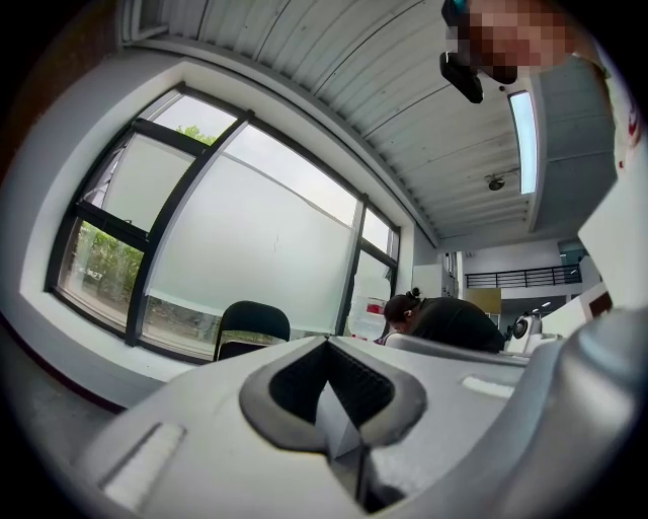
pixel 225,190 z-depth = 3.4 ft
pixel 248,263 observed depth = 3.6 ft
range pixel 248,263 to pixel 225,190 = 2.0 ft
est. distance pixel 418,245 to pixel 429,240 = 2.2 ft
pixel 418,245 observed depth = 7.2 ft
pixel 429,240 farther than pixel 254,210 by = 4.7 ft
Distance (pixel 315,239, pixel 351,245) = 1.5 ft
